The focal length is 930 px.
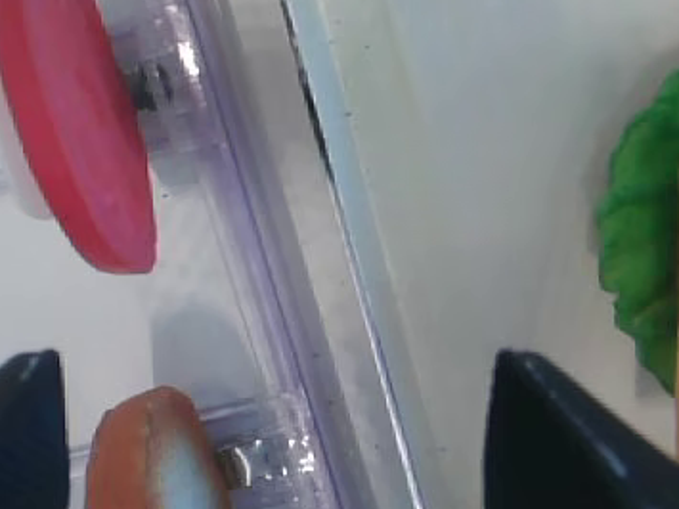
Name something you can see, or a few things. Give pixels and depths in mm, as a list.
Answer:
- flat red tomato slice (67, 100): 175 mm

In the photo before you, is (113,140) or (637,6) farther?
(637,6)

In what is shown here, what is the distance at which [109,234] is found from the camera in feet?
0.606

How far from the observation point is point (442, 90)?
0.257 meters

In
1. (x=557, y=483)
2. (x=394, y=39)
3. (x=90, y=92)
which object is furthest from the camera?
(x=394, y=39)

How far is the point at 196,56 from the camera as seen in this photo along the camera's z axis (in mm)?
248

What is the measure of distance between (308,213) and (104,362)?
0.075m

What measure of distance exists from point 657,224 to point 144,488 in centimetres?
14.5

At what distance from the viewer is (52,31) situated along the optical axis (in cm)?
17.8

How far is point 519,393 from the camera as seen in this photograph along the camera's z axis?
0.109m

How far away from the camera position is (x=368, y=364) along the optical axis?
279 mm

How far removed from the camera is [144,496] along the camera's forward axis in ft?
0.665

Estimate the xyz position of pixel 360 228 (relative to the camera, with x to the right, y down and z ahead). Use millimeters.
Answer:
(6, -7, 265)

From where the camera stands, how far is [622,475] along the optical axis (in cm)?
9.1

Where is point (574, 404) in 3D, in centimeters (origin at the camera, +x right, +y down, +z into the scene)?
(2.5, 1.6, 10.5)

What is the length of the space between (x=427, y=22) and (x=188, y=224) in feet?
0.285

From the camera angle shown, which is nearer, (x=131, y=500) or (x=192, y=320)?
(x=131, y=500)

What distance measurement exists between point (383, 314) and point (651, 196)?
0.079 meters
